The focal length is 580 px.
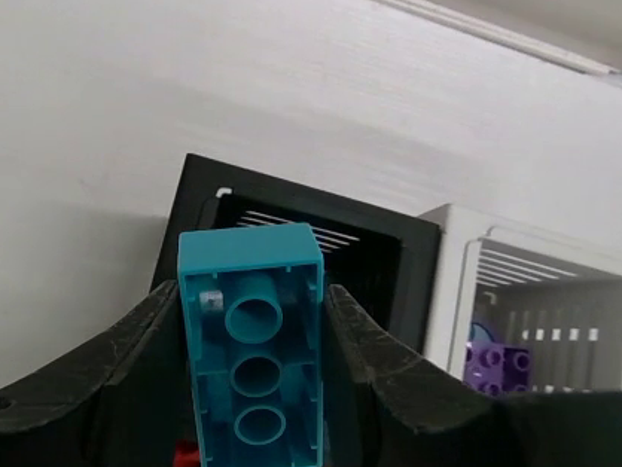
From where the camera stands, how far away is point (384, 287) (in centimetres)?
24.2

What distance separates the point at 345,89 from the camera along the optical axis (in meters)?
0.39

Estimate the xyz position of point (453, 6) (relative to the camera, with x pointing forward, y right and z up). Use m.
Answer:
(0.427, 0.103, 0.165)

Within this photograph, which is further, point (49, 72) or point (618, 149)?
point (618, 149)

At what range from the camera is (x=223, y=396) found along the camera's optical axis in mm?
142

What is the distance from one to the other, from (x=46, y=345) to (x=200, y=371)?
8.57 inches

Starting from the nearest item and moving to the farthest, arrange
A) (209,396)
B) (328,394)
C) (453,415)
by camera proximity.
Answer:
(453,415), (328,394), (209,396)

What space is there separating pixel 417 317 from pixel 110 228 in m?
0.19

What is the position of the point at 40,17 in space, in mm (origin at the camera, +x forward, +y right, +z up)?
(343, -165, 132)

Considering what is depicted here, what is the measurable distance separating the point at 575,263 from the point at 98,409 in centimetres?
23.4

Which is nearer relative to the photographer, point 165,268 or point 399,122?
point 165,268

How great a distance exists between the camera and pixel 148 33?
0.36 m

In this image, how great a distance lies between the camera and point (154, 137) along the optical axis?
0.35 meters

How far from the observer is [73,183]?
33.2 centimetres

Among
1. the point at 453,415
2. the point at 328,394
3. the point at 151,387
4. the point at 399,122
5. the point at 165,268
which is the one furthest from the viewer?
the point at 399,122

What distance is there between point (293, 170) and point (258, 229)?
231 mm

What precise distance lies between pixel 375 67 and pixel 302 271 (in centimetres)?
29.6

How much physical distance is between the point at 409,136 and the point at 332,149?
5.6cm

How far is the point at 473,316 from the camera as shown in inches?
14.12

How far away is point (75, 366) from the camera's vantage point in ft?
0.29

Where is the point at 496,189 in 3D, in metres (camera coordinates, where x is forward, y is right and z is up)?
(0.406, 0.126, 0.030)

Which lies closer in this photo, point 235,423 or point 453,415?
point 453,415

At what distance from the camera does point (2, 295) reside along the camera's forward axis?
0.31 metres
